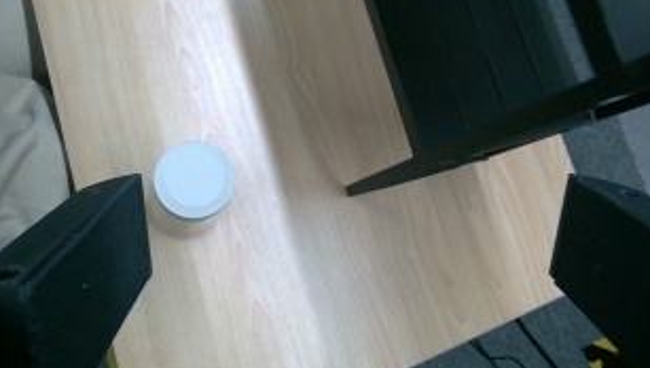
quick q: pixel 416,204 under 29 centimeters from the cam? No
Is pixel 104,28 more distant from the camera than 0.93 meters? No
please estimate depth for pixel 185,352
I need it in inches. Approximately 19.2 inches.
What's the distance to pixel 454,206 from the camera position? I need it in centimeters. Approximately 64.4 centimeters.
